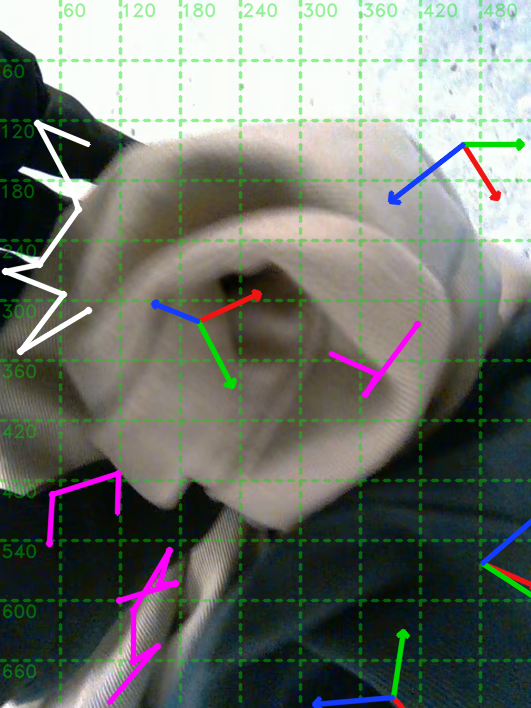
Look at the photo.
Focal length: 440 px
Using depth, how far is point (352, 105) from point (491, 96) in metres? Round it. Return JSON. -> {"value_m": 0.14}
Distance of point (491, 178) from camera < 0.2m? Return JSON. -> {"value": false}
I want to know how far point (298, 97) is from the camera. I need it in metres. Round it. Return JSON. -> {"value_m": 0.49}
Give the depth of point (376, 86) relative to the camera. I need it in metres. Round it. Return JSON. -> {"value_m": 0.47}
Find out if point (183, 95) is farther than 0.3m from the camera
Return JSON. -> {"value": true}
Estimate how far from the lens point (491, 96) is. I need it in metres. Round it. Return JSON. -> {"value_m": 0.44}
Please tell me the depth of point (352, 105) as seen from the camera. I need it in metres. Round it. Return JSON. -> {"value_m": 0.47}
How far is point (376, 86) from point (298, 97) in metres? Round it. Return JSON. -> {"value_m": 0.09}
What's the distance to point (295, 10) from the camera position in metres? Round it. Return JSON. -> {"value_m": 0.48}
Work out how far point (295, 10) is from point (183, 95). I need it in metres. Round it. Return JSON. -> {"value_m": 0.16}
